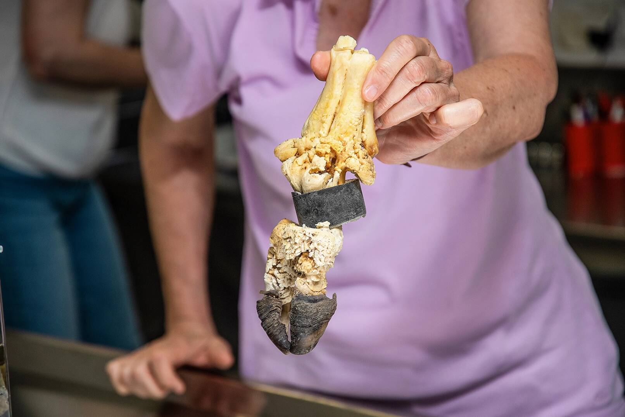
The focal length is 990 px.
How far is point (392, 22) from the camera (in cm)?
98.8
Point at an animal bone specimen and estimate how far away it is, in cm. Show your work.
Position in the image: (309, 174)
Edges: (284, 351), (354, 41)
Size in the image = sqrt((354 - 284)^2 + (351 - 41)^2) = 318 px
Physical size: about 24.5 cm
Distance from the camera = focal length * physical size / size in the image = 990 * 24.5 / 318 = 76.3 cm
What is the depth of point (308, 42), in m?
1.07
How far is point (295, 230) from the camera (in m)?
0.76
